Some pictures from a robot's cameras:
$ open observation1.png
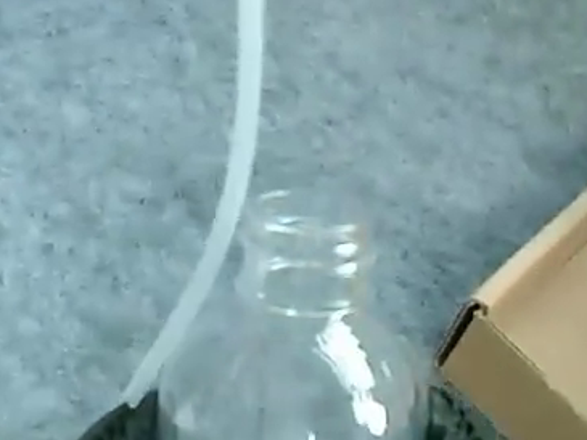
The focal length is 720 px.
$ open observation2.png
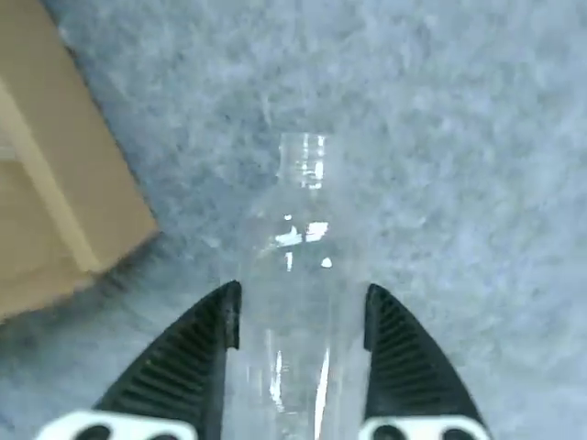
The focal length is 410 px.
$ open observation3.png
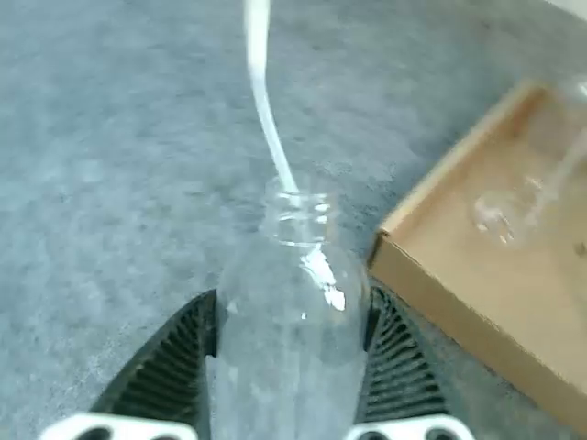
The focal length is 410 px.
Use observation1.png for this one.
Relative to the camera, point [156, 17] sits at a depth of 11.7 inches.
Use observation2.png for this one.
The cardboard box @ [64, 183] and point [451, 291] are 4.5 inches apart.
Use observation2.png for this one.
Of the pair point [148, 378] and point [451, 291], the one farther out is point [451, 291].
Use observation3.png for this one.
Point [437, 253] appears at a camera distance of 9.0 inches.
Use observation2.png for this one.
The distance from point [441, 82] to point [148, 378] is 3.9 inches.
